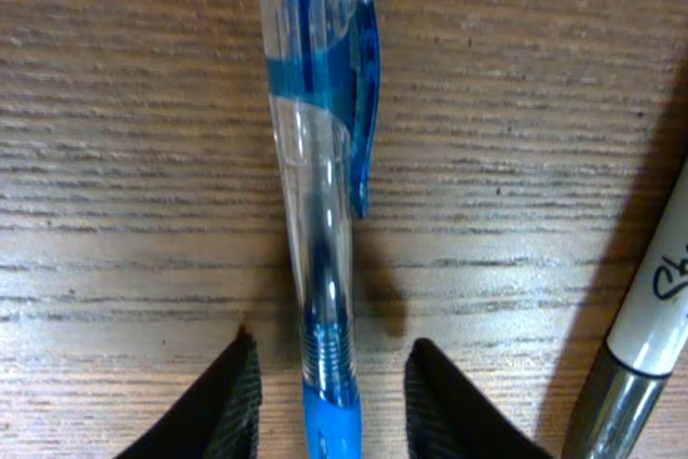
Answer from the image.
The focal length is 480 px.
### What's the left-right separation from the fingertips to the blue pen, in inches?
0.1 inches to the left

### How far from the camera would you say the blue pen is, in inches?
About 2.6 inches

